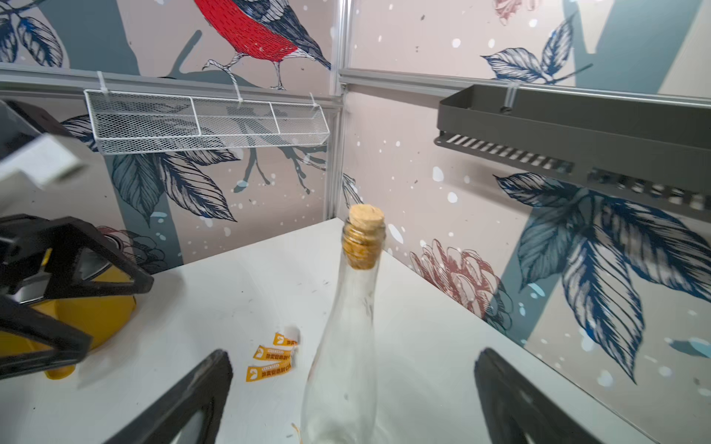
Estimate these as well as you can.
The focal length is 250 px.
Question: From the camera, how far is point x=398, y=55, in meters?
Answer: 0.593 m

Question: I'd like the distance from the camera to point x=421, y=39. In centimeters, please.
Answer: 54.7 cm

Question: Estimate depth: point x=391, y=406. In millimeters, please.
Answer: 374 mm

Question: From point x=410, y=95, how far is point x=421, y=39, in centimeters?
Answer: 10.6 cm

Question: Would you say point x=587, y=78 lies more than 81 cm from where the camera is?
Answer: No

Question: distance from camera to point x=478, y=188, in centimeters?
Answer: 52.8 cm

